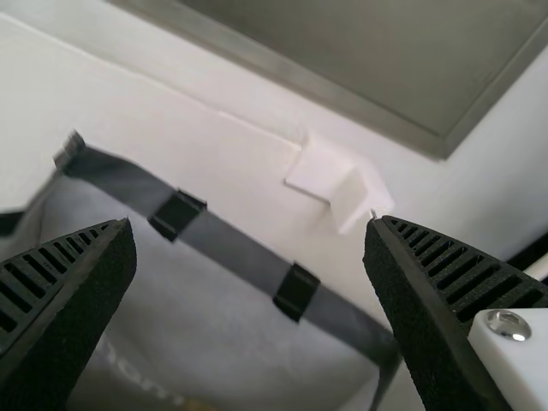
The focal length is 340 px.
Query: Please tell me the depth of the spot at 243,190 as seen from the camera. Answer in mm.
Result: 432 millimetres
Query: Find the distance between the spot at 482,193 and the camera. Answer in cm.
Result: 58.5 centimetres
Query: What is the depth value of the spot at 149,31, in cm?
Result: 45.9 centimetres
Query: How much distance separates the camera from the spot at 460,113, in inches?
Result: 19.9 inches
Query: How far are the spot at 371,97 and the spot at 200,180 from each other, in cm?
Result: 27.9 centimetres
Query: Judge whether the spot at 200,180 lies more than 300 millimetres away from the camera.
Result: yes
